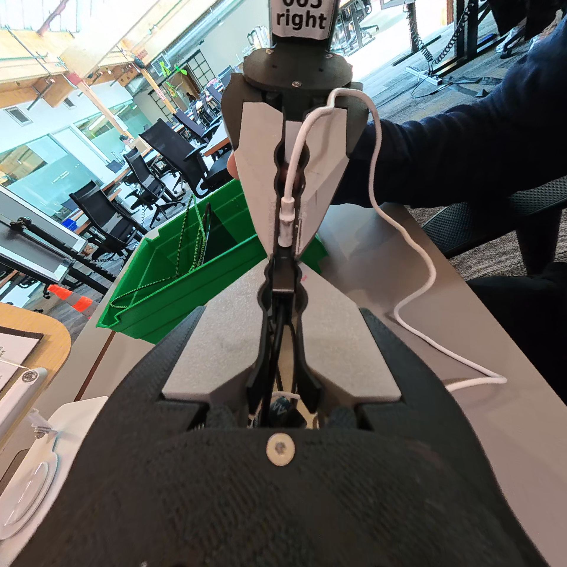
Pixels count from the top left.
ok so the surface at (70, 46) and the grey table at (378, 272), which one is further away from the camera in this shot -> The surface at (70, 46).
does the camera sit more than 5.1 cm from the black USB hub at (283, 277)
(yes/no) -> Yes.
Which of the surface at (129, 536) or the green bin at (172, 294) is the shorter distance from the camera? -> The surface at (129, 536).
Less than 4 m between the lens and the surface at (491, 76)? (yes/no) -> Yes.
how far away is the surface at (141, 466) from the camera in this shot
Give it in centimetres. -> 4.7 cm.
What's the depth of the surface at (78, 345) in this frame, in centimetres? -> 55.0 cm.
